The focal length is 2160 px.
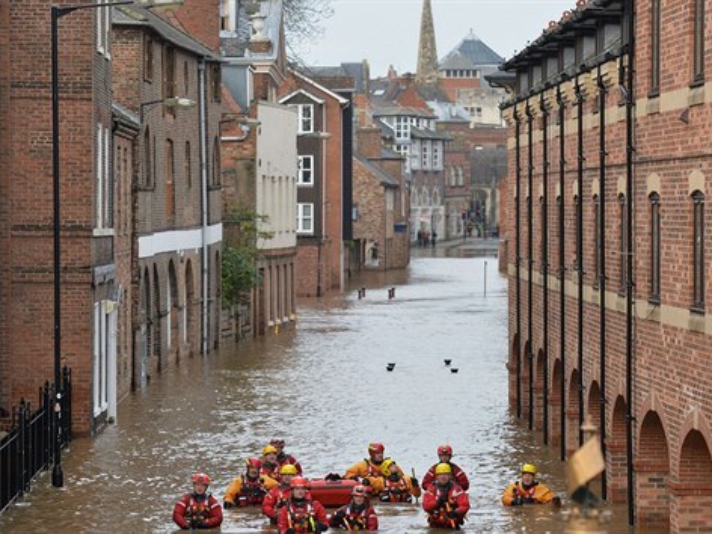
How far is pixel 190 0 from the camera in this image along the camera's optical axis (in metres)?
64.4

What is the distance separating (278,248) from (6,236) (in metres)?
38.2

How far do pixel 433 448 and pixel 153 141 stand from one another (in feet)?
56.2

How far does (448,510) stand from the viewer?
27.1 metres

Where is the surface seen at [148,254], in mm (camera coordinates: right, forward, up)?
(-4800, 50077, 297)

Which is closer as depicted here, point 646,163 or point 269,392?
point 646,163

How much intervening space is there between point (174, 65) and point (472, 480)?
2535 centimetres

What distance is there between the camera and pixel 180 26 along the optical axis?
6402cm

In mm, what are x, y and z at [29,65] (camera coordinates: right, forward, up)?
(-5480, 36332, 3380)

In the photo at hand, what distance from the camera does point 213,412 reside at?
4284 cm

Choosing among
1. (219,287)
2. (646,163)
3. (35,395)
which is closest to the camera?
(646,163)

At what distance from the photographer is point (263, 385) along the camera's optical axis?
49.1 metres

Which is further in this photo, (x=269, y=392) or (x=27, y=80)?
(x=269, y=392)

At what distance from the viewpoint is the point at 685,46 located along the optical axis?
2359 centimetres

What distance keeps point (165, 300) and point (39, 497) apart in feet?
77.8

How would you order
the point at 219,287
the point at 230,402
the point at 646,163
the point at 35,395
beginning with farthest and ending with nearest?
the point at 219,287, the point at 230,402, the point at 35,395, the point at 646,163

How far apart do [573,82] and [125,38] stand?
59.1 feet

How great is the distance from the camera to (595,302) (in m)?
30.7

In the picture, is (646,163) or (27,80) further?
(27,80)

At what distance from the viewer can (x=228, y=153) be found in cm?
6898

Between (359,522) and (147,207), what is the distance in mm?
23670

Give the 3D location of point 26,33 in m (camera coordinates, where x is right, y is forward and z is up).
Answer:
(-5.52, 36.27, 3.90)

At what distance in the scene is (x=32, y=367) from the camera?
3639cm
